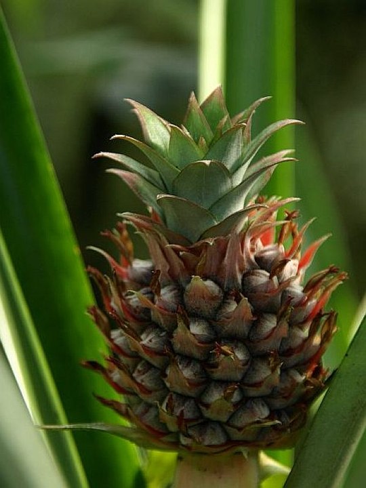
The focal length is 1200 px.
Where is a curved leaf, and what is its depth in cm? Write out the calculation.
Location: (134, 167)
Edge pixels: (98, 152), (163, 184)
Span in pixels = √((163 - 98)² + (184 - 152)²) = 72 px
Physical span ≈ 3.1 cm
Distance from the camera = focal length × physical span / span in pixels = 1200 × 3.1 / 72 = 51.7 cm
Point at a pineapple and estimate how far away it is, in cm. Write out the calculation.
Location: (212, 291)
Edge pixels: (193, 95), (223, 451)
Span in pixels = √((223 - 193)² + (451 - 95)²) = 357 px
Physical span ≈ 14.9 cm
Distance from the camera = focal length × physical span / span in pixels = 1200 × 14.9 / 357 = 50.1 cm
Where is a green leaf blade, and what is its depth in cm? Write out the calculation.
Location: (186, 216)
Edge pixels: (158, 200), (206, 228)
Span in pixels = √((206 - 158)² + (228 - 200)²) = 56 px
Physical span ≈ 2.3 cm
Distance from the camera = focal length × physical span / span in pixels = 1200 × 2.3 / 56 = 49.3 cm
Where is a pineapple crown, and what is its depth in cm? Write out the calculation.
Location: (200, 168)
Edge pixels: (131, 186), (299, 121)
Span in pixels = √((299 - 131)² + (186 - 121)²) = 180 px
Physical span ≈ 7.6 cm
Distance from the camera = focal length × physical span / span in pixels = 1200 × 7.6 / 180 = 50.7 cm
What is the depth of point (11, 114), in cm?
58.5
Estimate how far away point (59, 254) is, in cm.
58.5
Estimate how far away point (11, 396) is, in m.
0.405
